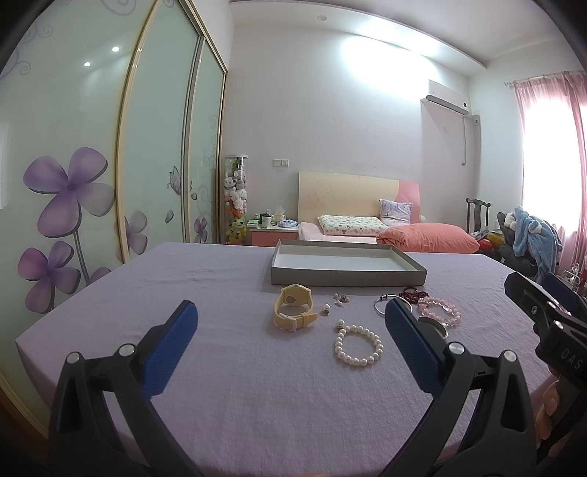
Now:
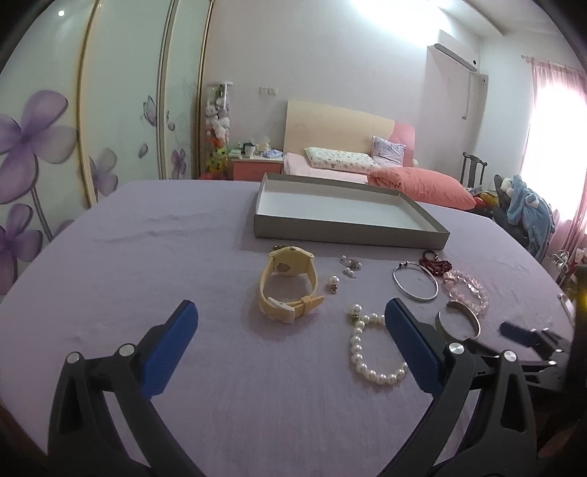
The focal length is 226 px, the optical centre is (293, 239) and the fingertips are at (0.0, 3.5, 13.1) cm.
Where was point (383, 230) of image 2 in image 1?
[371, 274]
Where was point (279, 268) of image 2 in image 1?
[288, 300]
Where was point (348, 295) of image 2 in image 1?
[337, 317]
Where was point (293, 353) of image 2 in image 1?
[295, 347]
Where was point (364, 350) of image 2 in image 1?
[345, 346]
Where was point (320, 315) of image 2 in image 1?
[315, 327]
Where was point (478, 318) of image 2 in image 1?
[448, 328]
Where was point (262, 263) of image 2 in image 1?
[276, 297]
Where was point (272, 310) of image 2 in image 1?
[281, 321]
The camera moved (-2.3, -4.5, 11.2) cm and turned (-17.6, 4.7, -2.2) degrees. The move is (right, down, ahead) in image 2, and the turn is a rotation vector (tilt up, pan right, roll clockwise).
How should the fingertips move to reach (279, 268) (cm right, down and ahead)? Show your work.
Match in image 1: (288, 300)
Lens distortion: small
With the camera's turn undone = (288, 300) rotated by (17.6, -4.7, 2.2) degrees = (269, 229)
Disparity in y = 229 − 268 = -39 px
Pixels from centre = 229 − 239 = -10 px
Depth = (focal length × move down − pixels from centre × move ahead) / disparity = (226 × (-4.5) − (-10) × 11.2) / (-39) = (-1017 − (-112)) / (-39) = -905 / (-39) = 23.2 cm
Right of the camera = (x − centre x) × depth / focal length = (279 − 293) × 23.2 / 226 = -1.4 cm
Down from the camera = (y − centre y) × depth / focal length = (268 − 239) × 23.2 / 226 = 3.0 cm
From the fingertips = (right, down, depth) − fingertips = (-1.4, 3.0, 23.2) − (0.0, 3.5, 13.1) = (-1.4, -0.5, 10.1) cm
Is that point where the fingertips would close? no
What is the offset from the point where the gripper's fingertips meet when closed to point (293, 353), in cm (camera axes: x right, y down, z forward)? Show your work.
Match in image 1: (295, 347)
Lens distortion: small
With the camera's turn undone = (295, 347) rotated by (17.6, -4.7, 2.2) degrees = (274, 270)
Disparity in y = 270 − 353 = -83 px
Pixels from centre = 270 − 239 = 31 px
Depth = (focal length × move down − pixels from centre × move ahead) / disparity = (226 × (-4.5) − 31 × 11.2) / (-83) = (-1017 − 347.2) / (-83) = -1364.2 / (-83) = 16.4 cm
Right of the camera ≈ 0.0 cm
Down from the camera ≈ 9.0 cm
From the fingertips = (right, down, depth) − fingertips = (0.0, 9.0, 16.4) − (0.0, 3.5, 13.1) = (0.0, 5.5, 3.3) cm
Is that point where the fingertips would close? no
